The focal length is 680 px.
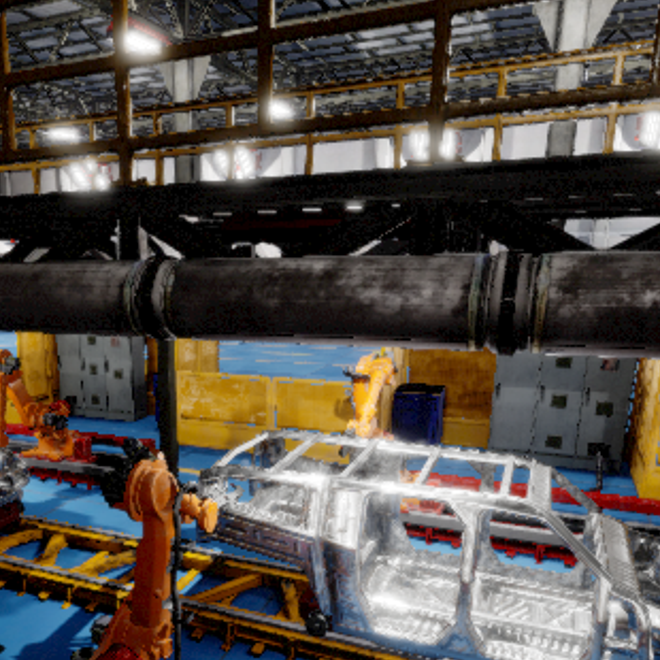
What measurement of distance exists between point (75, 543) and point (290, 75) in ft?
57.4

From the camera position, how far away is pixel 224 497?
5.85 metres

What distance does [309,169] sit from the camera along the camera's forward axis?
837 cm

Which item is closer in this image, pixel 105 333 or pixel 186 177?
pixel 105 333

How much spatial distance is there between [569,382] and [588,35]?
5978 millimetres

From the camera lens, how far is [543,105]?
3948 mm

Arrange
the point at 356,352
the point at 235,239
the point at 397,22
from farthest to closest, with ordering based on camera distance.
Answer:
the point at 356,352
the point at 235,239
the point at 397,22

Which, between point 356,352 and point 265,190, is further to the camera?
point 356,352

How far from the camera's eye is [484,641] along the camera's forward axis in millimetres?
6108

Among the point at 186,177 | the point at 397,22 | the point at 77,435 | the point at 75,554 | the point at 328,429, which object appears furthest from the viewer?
the point at 186,177

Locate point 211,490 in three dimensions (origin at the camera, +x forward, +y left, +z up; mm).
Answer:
(5795, 1043, -1420)

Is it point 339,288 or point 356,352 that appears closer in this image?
point 339,288

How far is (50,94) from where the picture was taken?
22457 millimetres

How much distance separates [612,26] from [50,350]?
1645 centimetres

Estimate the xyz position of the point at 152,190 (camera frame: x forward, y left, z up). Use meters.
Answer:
(4.60, 1.20, 0.91)

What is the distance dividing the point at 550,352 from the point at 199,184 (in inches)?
92.2

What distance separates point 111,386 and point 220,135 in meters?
11.7

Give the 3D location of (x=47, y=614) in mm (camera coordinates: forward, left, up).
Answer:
(6543, 3006, -3038)

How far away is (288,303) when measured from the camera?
12.6 feet

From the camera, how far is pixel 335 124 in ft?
13.9

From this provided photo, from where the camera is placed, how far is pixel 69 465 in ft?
34.6

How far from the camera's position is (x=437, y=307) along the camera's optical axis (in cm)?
363

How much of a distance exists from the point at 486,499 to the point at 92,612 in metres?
4.21
